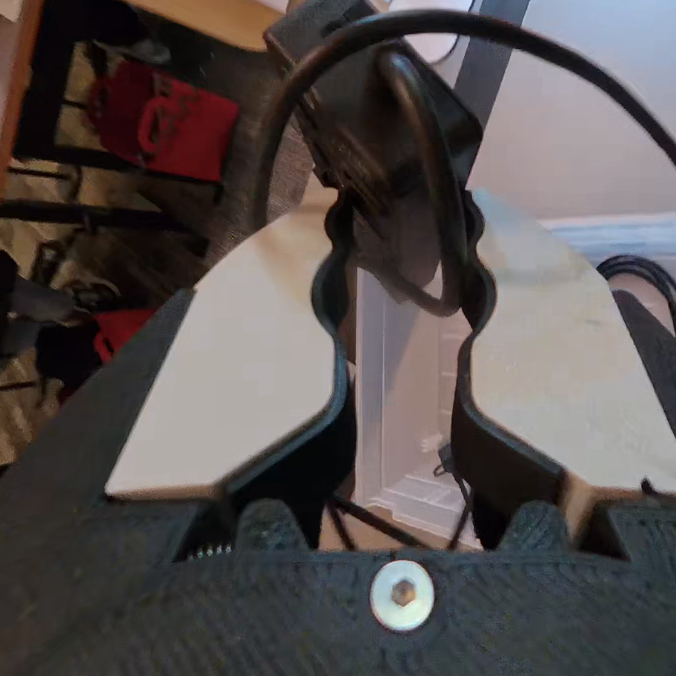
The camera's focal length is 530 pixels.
Estimate the real-world distance between the spot at pixel (648, 305) and the spot at pixel (320, 244).
(A) 7.7 inches
(B) 13.8 inches
(B) 13.8 inches
Would you say the spot at pixel (555, 189) sits under 25 inches away from the camera?
(A) No
(B) Yes
(B) Yes
Is the spot at pixel (398, 42) nearer than 7 inches to the camera or not?
(A) Yes
(B) No
(A) Yes
Report the depth value at the spot at pixel (410, 555).
(A) 2.3 inches
(B) 1.6 inches
(C) 3.3 inches
(D) 4.9 inches
(A) 2.3 inches
What's the range from the camera to the spot at pixel (320, 244)?
(A) 4.1 inches
(B) 2.1 inches
(A) 4.1 inches
Report the depth value at the spot at pixel (380, 174).
(A) 6.2 inches
(B) 3.8 inches
(B) 3.8 inches
How far from the camera would you say the spot at pixel (476, 449) is?
(A) 1.9 inches
(B) 2.9 inches
(C) 4.4 inches
(B) 2.9 inches
